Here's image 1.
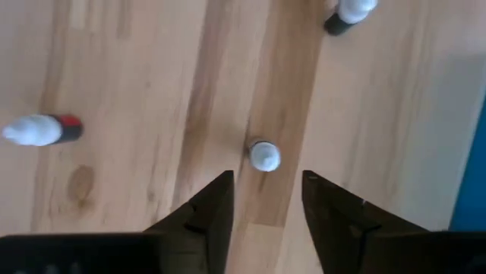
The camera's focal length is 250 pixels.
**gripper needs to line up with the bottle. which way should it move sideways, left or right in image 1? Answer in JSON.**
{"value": "left"}

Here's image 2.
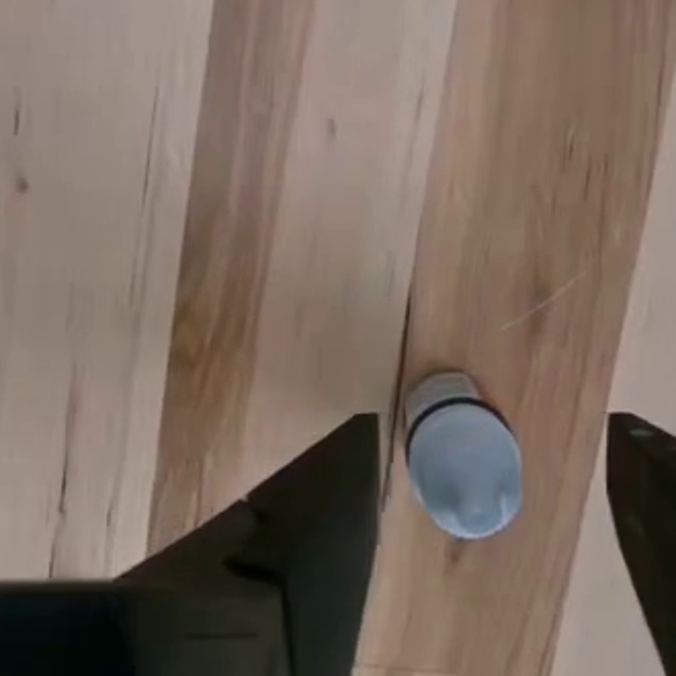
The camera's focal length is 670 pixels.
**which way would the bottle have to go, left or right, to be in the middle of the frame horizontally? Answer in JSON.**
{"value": "left"}

